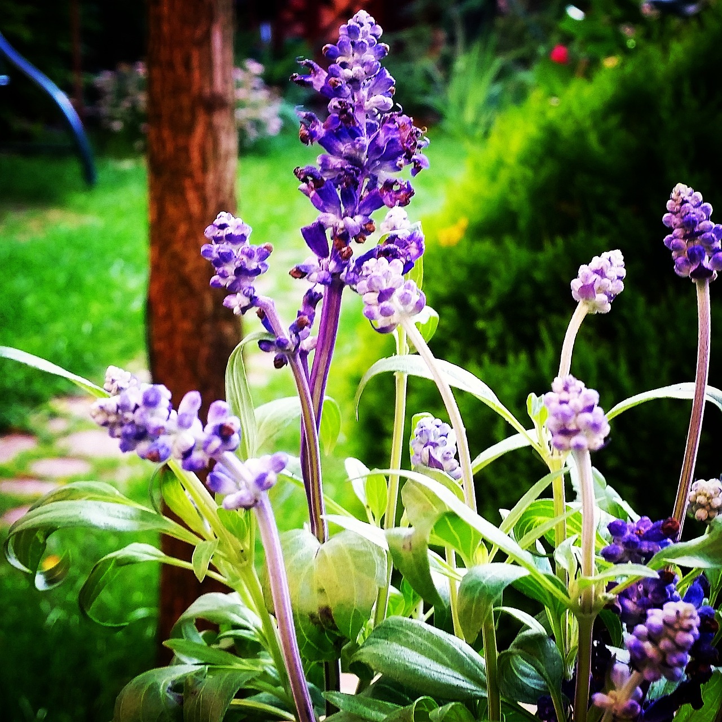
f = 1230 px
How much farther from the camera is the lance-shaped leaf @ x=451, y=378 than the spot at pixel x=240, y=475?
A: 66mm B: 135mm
A
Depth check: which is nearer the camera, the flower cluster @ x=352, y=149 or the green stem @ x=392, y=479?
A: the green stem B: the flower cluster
B
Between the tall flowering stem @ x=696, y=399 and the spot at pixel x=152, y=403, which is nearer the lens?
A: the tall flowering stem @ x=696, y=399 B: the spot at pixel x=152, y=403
B
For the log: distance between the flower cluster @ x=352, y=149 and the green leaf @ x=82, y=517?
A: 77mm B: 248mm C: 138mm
C
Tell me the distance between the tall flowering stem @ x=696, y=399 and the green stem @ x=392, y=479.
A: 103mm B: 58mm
A
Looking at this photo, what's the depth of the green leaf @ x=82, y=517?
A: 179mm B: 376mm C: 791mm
B
